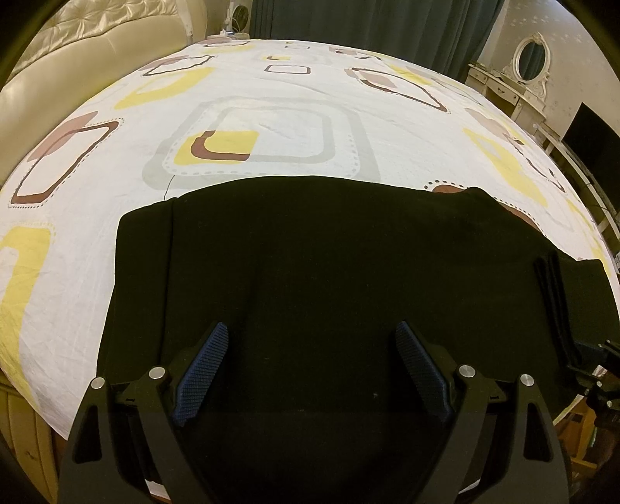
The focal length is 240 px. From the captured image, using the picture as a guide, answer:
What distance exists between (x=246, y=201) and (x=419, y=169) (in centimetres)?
20.1

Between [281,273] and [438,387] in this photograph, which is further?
[281,273]

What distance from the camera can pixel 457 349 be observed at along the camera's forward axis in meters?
0.117

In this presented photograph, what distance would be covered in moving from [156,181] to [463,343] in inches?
11.00

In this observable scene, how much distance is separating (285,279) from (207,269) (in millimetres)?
46

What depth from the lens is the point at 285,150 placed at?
223 millimetres

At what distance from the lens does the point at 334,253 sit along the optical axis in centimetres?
13.8

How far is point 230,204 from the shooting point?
0.148 m

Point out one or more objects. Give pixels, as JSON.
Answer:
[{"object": "cream tufted headboard", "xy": [78, 46]}, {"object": "dark screen", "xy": [589, 131]}, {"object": "oval mirror", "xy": [531, 62]}]

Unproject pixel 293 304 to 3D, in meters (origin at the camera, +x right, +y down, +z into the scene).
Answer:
(-0.010, 0.023, 0.121)

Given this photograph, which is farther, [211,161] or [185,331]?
[211,161]

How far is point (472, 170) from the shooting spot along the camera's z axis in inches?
10.75

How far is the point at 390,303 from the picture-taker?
128 mm

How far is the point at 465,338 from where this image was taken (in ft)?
0.399

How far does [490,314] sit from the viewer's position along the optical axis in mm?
133

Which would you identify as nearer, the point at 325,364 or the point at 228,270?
the point at 325,364

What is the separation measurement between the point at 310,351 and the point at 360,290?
0.146ft

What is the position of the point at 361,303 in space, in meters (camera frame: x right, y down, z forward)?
(0.027, 0.024, 0.126)
